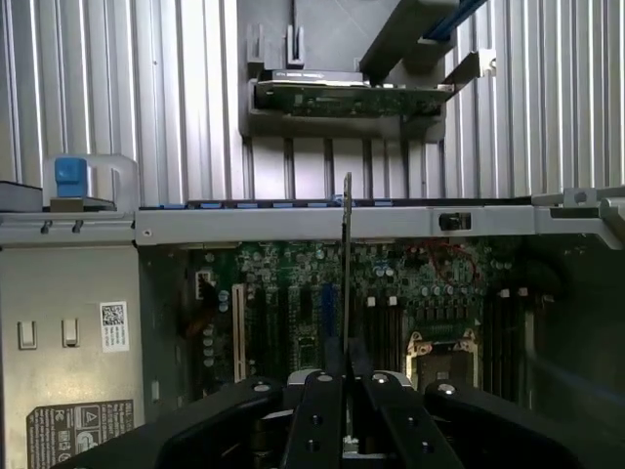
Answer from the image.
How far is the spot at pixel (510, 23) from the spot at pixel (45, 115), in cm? Estimated: 47 cm.
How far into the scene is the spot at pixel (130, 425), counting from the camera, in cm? Roughly 20 cm.
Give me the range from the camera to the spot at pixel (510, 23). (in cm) The depth is 41 cm.
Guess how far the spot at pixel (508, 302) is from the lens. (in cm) Its depth is about 39 cm.
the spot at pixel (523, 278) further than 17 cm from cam Yes.
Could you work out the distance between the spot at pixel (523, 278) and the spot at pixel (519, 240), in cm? Roughly 4 cm in a straight line.
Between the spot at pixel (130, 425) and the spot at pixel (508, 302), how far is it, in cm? Looks like 35 cm.
